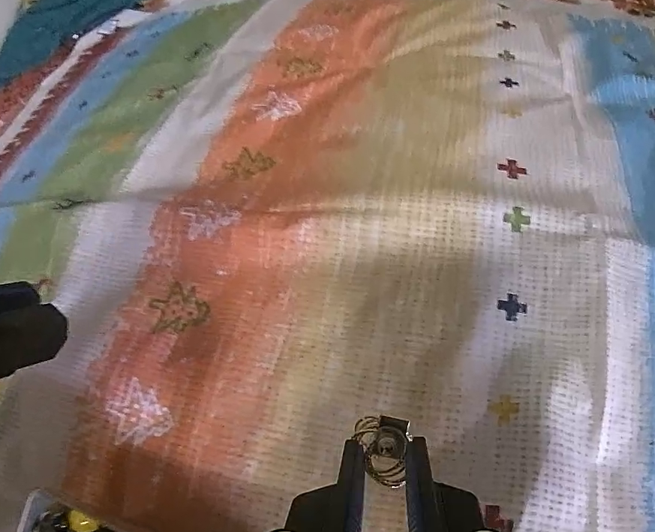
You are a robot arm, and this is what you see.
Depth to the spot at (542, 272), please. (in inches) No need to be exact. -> Approximately 9 in.
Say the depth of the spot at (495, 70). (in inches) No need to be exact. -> Approximately 14 in.
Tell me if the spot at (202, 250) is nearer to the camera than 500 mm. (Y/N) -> Y.
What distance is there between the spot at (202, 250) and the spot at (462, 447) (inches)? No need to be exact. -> Approximately 8 in.
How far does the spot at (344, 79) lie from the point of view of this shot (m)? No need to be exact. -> Approximately 0.39 m.
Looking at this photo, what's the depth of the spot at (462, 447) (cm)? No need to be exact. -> Approximately 19 cm.
